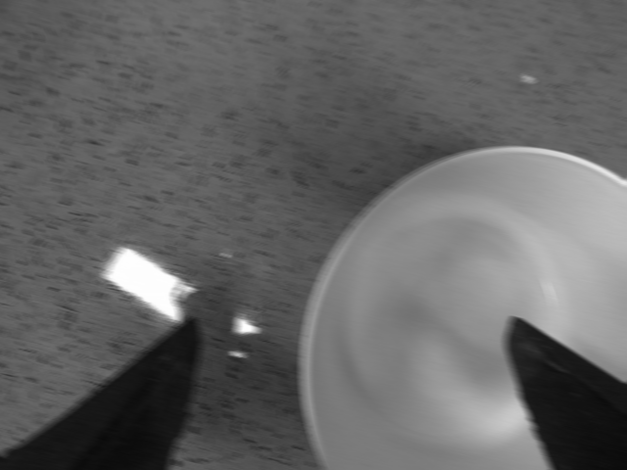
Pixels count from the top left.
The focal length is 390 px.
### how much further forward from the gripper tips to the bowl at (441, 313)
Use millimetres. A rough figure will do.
36 millimeters

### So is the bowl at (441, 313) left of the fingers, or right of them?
Right

